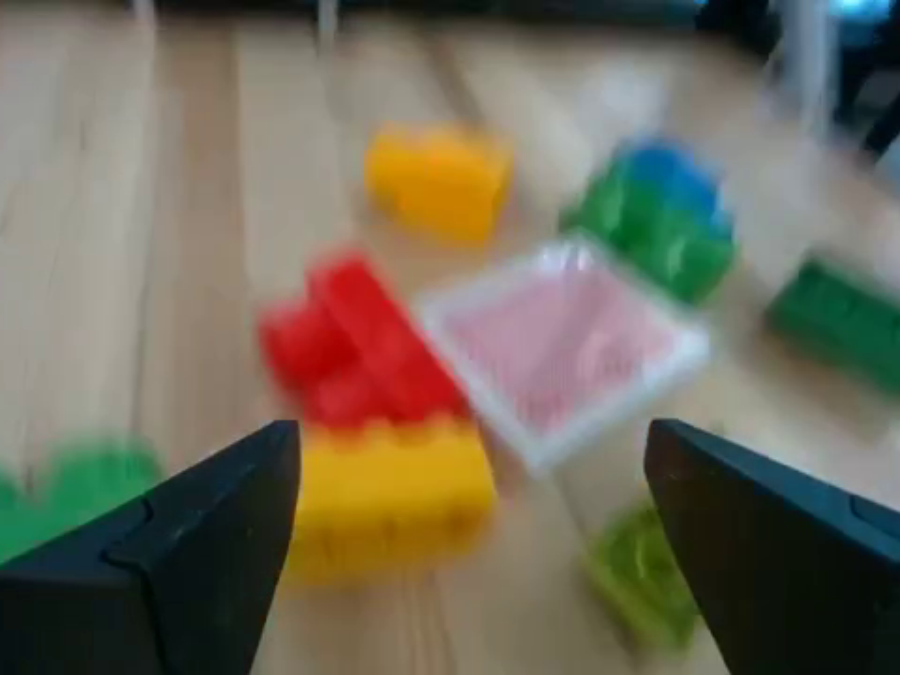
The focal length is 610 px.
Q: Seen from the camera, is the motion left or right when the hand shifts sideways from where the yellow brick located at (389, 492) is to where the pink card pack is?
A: right
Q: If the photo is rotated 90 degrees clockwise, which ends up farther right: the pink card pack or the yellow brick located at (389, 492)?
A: the pink card pack
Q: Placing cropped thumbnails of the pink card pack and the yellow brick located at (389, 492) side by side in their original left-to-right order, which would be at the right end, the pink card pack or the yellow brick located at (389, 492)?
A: the pink card pack
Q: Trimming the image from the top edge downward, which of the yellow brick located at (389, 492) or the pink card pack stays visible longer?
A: the yellow brick
